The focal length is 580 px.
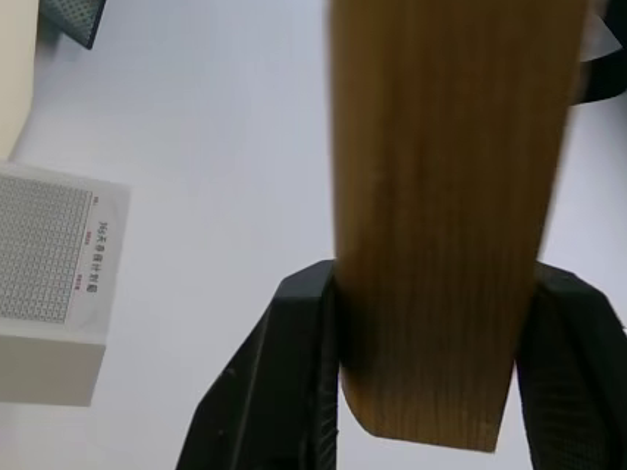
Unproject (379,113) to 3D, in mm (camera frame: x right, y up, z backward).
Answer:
(8, 14, -67)

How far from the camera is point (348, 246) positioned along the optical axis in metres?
0.081

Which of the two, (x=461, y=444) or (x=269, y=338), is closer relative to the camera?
(x=269, y=338)

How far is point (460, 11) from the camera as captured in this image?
6.0 centimetres

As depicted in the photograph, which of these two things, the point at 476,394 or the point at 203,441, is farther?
the point at 476,394

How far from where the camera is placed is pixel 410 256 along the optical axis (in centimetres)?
7.7

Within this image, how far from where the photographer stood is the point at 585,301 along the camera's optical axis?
0.074 m

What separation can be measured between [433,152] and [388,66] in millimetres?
11

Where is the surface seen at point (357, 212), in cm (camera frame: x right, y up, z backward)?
(0.6, 0.3, -7.6)

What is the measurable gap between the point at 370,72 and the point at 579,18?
24mm

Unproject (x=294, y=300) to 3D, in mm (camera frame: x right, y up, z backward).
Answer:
(-2, -9, -81)

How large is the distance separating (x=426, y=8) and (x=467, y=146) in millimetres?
16

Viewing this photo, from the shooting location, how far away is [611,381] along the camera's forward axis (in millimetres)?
63

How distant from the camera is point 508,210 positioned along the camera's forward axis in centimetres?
7.0

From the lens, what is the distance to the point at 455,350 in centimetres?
8.6

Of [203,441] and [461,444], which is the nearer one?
[203,441]

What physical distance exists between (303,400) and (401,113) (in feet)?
0.112

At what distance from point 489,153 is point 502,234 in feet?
0.038

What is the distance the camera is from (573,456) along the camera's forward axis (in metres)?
0.067

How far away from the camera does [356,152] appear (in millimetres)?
72

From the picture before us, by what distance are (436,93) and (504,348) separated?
0.136 feet
